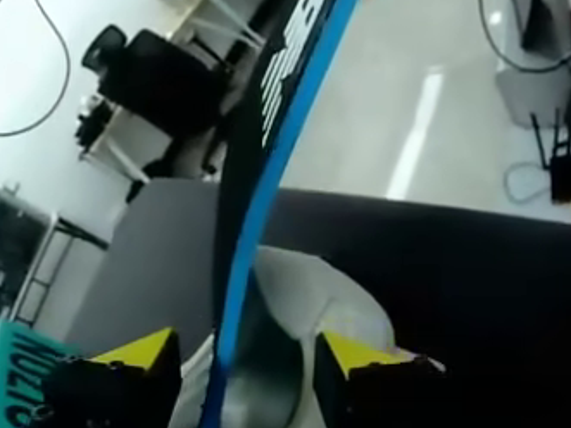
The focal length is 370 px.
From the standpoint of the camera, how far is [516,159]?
0.847m

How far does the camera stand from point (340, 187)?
4.836 feet

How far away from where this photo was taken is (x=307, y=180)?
165.0 cm

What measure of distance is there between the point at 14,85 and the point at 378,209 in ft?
9.664

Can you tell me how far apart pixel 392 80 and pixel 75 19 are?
246.9 cm

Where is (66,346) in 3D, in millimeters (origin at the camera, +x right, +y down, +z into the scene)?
(-397, 252, 555)

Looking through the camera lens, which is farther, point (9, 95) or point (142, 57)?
point (9, 95)

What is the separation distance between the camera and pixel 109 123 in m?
2.099

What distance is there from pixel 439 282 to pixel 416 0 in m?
2.032

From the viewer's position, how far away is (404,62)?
154.0 centimetres

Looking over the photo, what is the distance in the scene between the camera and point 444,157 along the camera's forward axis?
1159 mm

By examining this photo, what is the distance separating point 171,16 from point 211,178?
5.374 feet

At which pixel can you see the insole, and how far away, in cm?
[257, 220], 9.3 cm

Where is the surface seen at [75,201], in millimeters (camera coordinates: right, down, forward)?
(-1646, -86, 2523)

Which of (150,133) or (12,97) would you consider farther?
(150,133)

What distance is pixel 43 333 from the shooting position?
98.94 inches

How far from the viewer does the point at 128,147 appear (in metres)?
2.676
